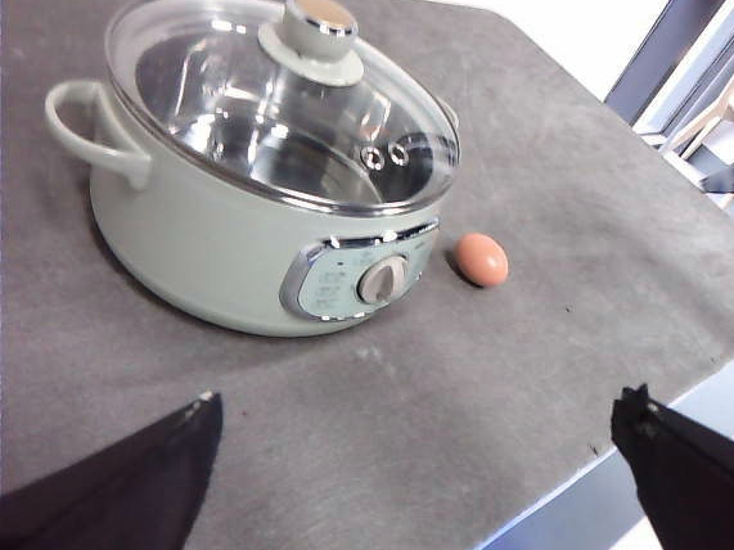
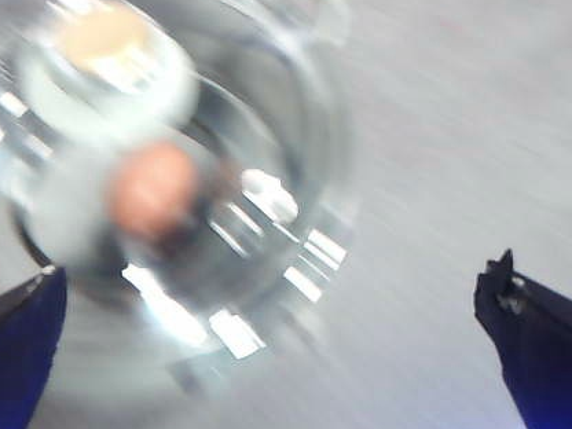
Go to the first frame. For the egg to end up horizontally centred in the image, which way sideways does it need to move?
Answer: left
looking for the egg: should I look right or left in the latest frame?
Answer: left
